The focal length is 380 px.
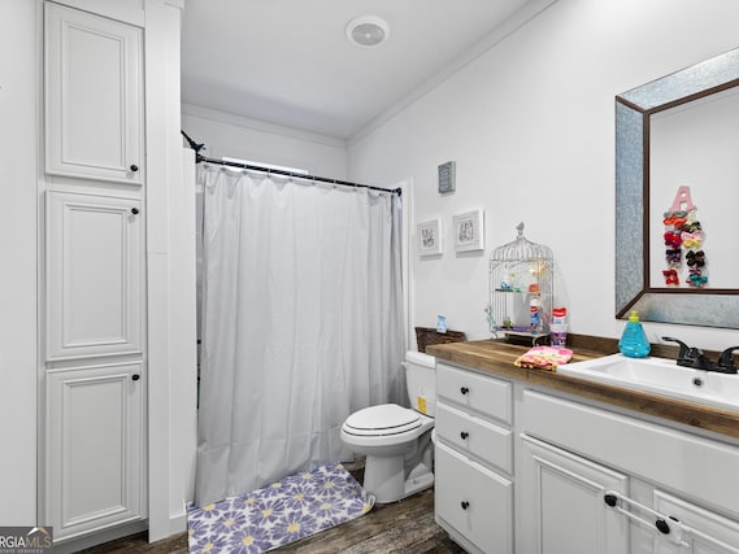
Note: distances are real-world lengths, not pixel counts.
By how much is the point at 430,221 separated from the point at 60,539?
240 cm

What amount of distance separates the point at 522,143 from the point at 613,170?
0.51 meters

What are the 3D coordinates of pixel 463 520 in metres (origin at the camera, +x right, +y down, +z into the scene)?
(0.39, 1.02, 1.55)

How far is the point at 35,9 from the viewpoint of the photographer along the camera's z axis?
155cm

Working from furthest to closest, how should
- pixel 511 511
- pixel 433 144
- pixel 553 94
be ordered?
pixel 433 144 → pixel 553 94 → pixel 511 511

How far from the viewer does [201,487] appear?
2065 millimetres

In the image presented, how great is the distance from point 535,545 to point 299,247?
74.4 inches

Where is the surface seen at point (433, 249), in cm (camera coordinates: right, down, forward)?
(43, -18, 249)

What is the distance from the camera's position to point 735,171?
1.19 meters

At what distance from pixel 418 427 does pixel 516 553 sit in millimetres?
782

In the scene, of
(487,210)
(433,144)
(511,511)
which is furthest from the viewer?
(433,144)

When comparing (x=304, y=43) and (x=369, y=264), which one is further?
(x=369, y=264)

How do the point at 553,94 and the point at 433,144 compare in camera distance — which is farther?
the point at 433,144

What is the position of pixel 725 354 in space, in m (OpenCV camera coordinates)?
(1.11, 0.24, 1.12)

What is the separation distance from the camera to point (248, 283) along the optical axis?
2255mm

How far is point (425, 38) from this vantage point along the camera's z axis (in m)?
2.10

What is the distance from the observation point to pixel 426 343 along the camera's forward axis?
249 centimetres

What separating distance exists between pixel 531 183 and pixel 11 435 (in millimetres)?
2277

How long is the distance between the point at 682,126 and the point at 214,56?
241cm

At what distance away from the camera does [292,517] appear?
6.25 feet

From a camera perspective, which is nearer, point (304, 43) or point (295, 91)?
point (304, 43)

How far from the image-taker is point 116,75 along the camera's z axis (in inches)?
66.7

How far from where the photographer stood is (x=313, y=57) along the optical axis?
2293mm
